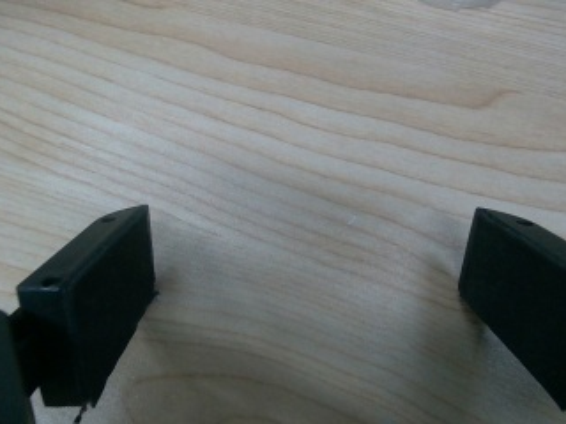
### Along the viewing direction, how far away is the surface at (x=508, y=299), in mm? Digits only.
77

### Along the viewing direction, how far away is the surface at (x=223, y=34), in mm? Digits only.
146

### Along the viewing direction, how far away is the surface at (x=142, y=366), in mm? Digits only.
91

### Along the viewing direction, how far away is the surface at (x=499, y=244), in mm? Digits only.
79

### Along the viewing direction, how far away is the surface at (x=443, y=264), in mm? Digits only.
106

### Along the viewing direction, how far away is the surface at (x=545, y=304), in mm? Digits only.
69

